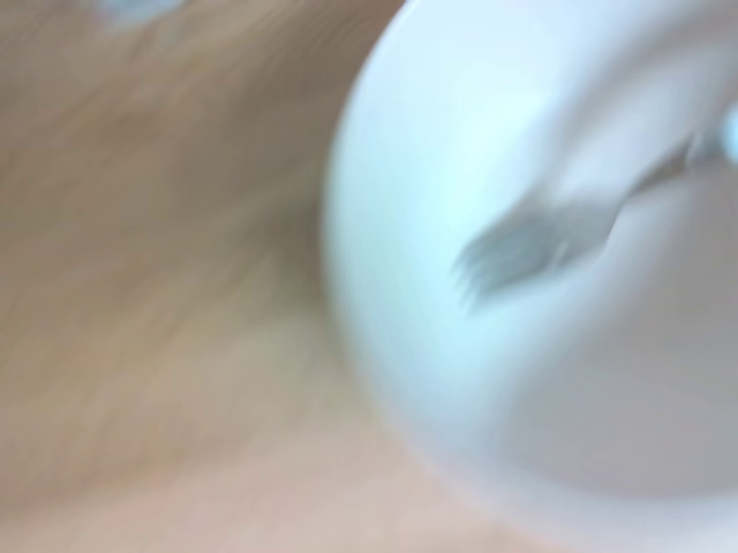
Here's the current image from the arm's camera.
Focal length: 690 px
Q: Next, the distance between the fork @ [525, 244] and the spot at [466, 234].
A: 26mm
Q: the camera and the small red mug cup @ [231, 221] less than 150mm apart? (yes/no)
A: I don't see any small red mug cup in this image.
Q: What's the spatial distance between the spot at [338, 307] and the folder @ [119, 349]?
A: I'd need a view that shows the folder, and this one doesn't.
